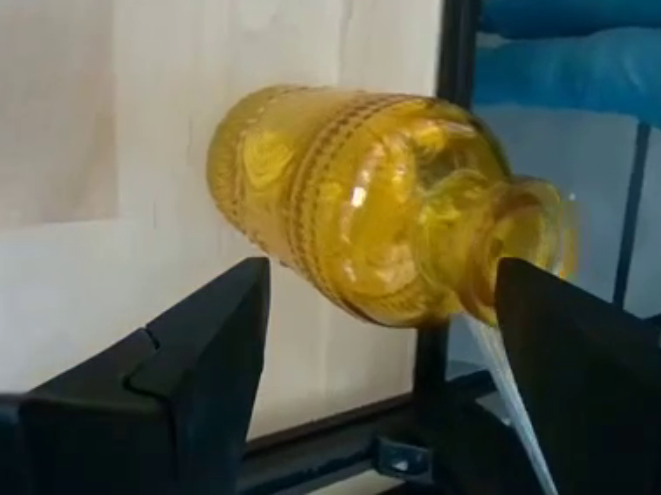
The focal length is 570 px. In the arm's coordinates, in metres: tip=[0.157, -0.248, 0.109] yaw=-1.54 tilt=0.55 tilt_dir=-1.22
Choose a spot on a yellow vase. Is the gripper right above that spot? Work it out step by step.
Yellow vase: pixel (361, 181)
Going straight down, the gripper lands at: (311, 242)
Gap right in the picture: about 0.008 m
Gap up in the picture: about 0.016 m
Picture right, in the arm's axes = (cos(yaw), sin(yaw)) = (cos(-1.54), sin(-1.54)) = (0.031, -1.000)
Picture up, in the arm's axes = (-sin(yaw), cos(yaw)) = (1.000, 0.031)
Move = gap right * picture right + gap up * picture up = 0.008 * (0.031, -1.000) + 0.016 * (1.000, 0.031) = (0.016, -0.008) m
New position = tip + move = (0.157, -0.248) + (0.016, -0.008) = (0.173, -0.256) m
Length of the move = sqrt(0.016^2 + (-0.008)^2) = 0.018 m
Lined up (within 0.02 m)? 0.018 < 0.02, so yes
